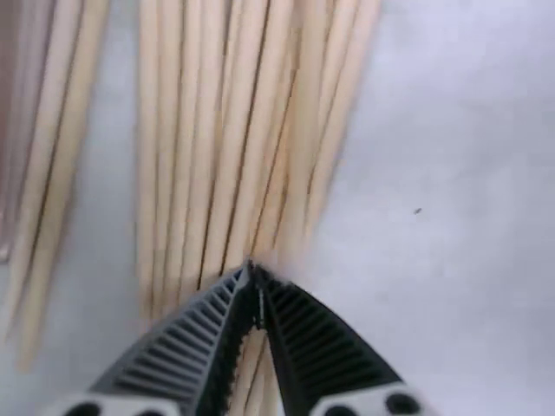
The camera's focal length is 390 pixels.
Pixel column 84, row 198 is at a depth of 0.143 m.
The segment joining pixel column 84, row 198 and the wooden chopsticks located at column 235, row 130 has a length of 0.061 m.
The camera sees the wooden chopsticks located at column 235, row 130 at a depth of 0.135 m.
